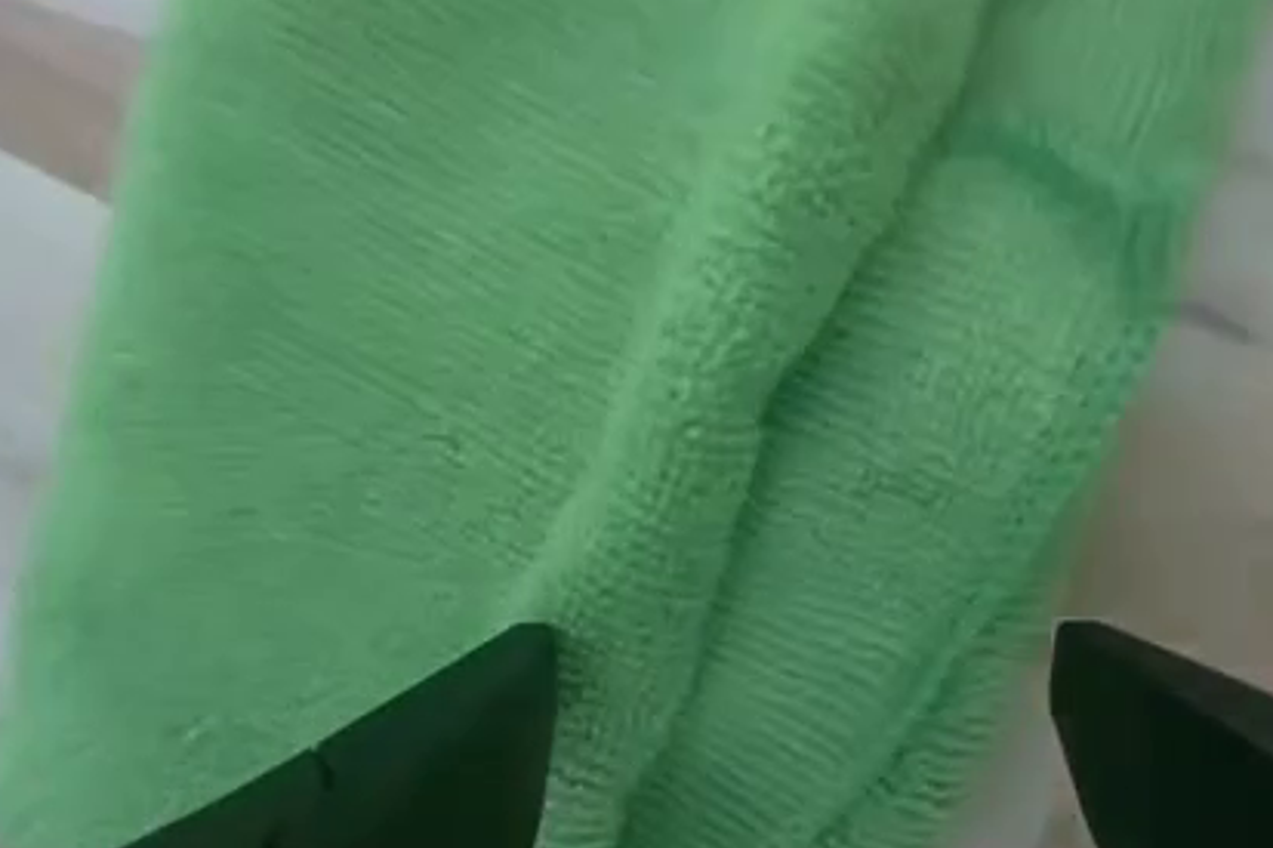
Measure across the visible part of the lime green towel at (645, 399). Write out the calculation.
True span ≈ 12.6 cm
Endpoints: (116, 223), (1064, 539)
Span in the image = √((1064 − 116)² + (539 − 223)²) = 999 px
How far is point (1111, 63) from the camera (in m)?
0.110
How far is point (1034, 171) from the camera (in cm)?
11.1
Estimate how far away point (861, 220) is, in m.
0.108
